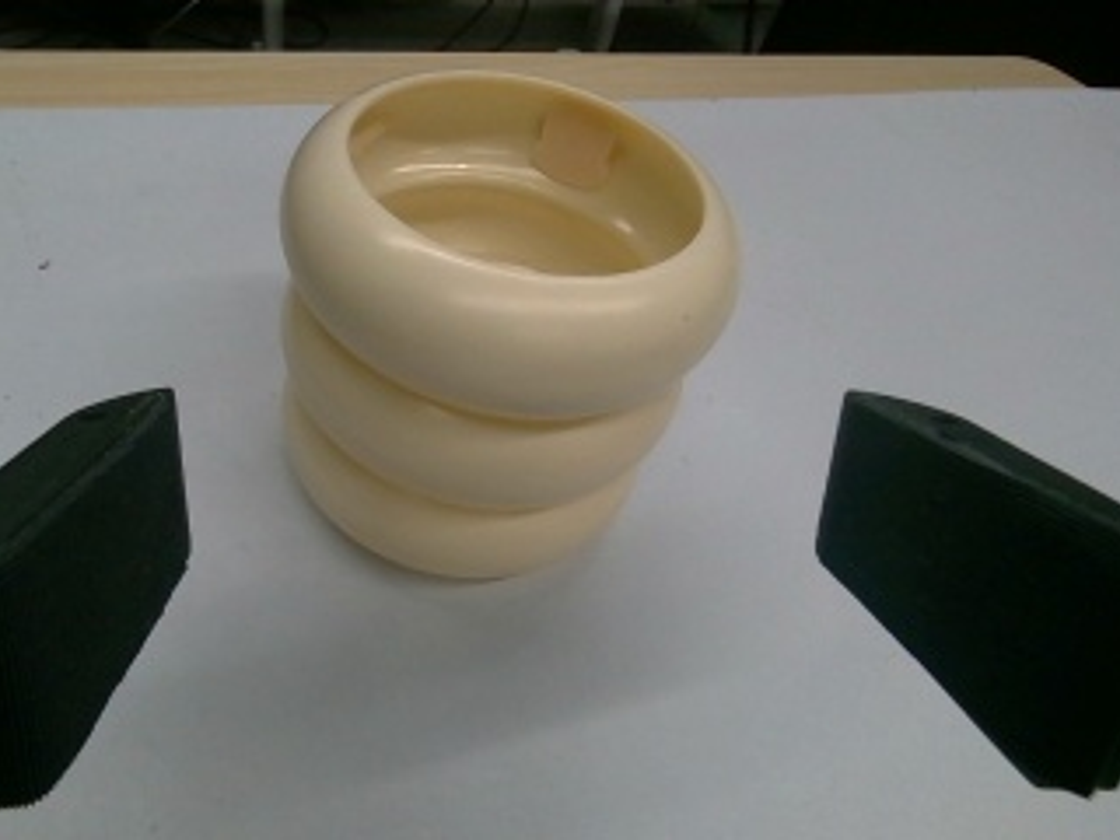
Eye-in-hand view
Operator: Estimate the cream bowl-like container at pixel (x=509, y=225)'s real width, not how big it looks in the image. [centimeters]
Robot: 9.3
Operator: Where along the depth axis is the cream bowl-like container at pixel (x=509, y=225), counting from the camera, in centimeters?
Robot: 21.6
